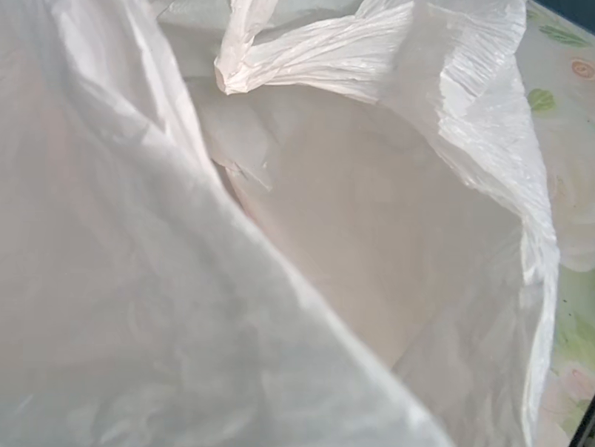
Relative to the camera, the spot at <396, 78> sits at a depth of 202 millimeters.
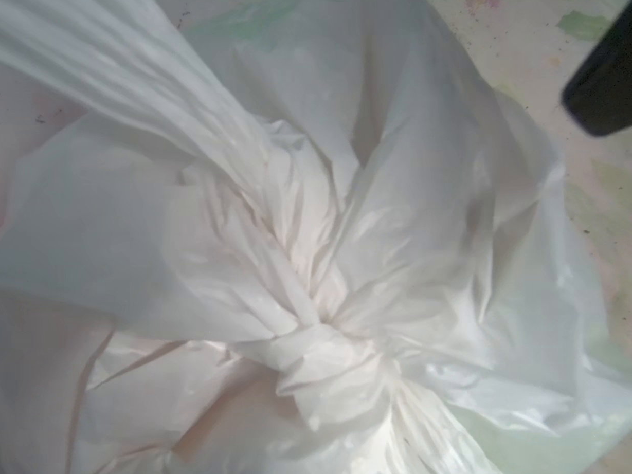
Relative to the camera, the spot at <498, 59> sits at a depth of 291 millimeters.
